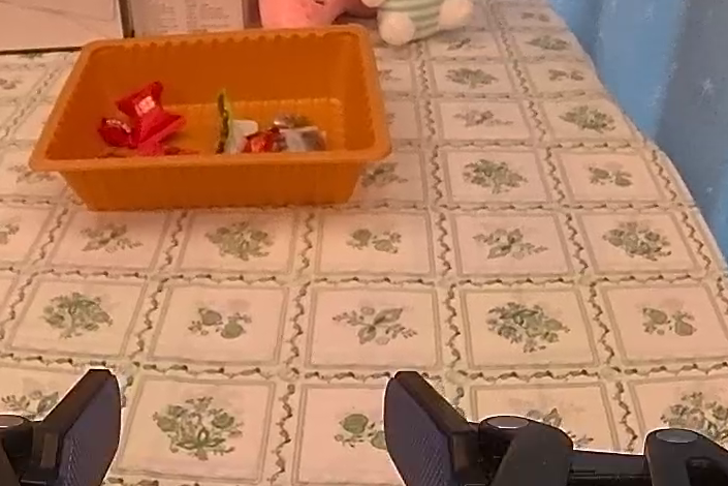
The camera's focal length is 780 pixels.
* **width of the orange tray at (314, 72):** 27.0 cm
